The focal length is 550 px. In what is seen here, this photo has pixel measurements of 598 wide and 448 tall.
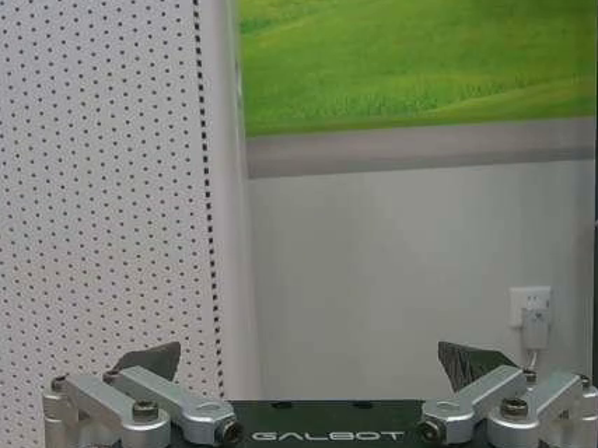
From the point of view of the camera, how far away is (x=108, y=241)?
0.643m

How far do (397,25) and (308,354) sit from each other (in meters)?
0.687

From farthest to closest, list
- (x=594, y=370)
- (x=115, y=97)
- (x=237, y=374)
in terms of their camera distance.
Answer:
(x=594, y=370) > (x=237, y=374) > (x=115, y=97)

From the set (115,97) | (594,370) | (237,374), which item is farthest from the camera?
(594,370)

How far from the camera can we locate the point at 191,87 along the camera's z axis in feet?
2.055

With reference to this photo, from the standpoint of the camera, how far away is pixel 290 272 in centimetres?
113.6

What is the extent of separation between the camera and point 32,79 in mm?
620

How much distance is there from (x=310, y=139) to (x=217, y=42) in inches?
18.61

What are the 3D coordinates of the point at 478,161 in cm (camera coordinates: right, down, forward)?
(35.5, -12.4, 110.8)

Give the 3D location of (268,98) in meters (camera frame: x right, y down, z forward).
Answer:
(-0.062, -0.248, 1.089)

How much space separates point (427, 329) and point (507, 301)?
17.2cm

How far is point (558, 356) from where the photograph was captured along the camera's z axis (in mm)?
1159

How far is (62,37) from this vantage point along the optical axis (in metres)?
0.615

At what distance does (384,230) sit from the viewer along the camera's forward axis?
3.692 feet

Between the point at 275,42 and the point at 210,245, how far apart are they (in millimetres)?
574

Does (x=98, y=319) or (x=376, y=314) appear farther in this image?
(x=376, y=314)

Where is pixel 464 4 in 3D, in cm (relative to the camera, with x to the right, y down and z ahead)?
(31.8, -42.3, 107.1)

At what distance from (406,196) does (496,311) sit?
0.304 meters

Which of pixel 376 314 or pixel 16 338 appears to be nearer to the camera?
pixel 16 338

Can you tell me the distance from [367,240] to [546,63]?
489mm

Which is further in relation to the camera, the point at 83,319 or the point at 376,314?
the point at 376,314

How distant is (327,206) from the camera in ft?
3.668

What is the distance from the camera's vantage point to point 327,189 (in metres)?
1.114
